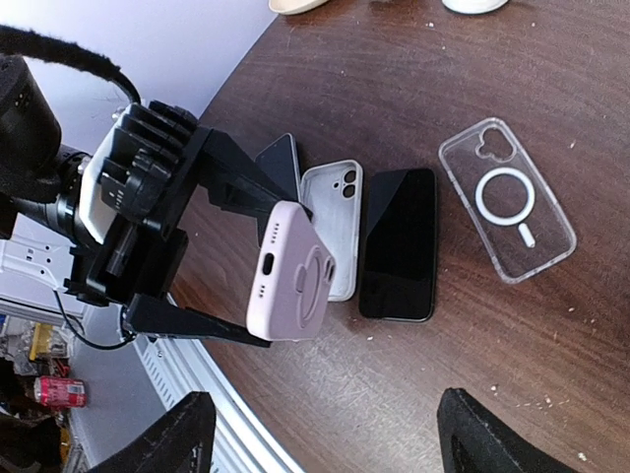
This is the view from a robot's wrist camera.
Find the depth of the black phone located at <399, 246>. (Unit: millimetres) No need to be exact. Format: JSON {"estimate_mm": 303}
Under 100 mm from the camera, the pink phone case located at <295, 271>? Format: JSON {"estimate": false}
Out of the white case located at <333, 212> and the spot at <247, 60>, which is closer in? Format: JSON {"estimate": "white case located at <333, 212>"}
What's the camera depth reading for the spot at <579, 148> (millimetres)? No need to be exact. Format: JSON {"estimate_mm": 240}
